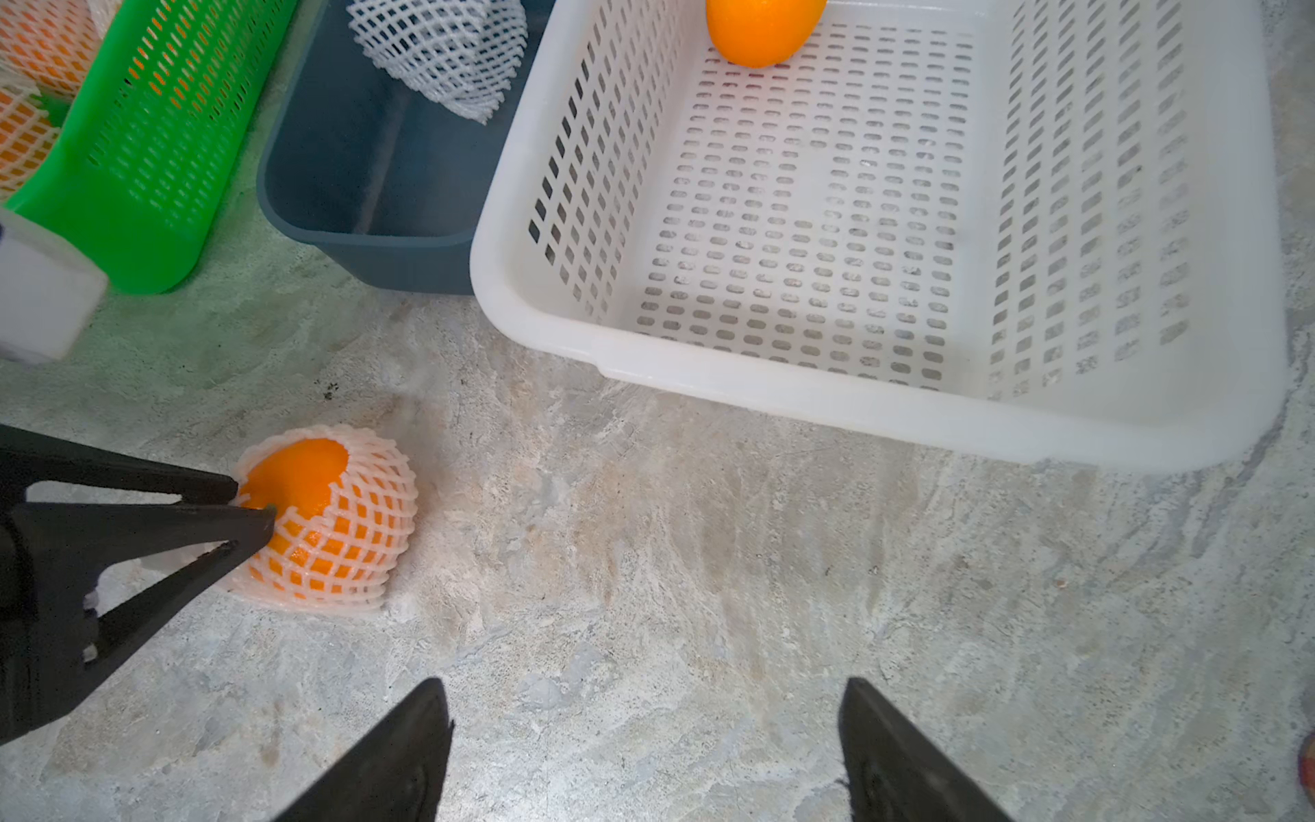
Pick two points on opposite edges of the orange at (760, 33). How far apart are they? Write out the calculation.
True size ≈ 6.3 cm
Opposite edges: (709, 33), (811, 33)
Apparent size = 811 - 709 = 102 px
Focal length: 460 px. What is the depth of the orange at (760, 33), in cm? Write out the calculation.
Distance from the camera = focal length × true size / apparent size = 460 × 6.3 / 102 = 28.4 cm
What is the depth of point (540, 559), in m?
0.254
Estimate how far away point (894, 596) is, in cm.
22.9
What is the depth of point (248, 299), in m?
0.324
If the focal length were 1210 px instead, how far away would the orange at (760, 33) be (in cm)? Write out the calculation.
Distance from the camera = focal length × true size / apparent size = 1210 × 6.3 / 102 = 74.7 cm
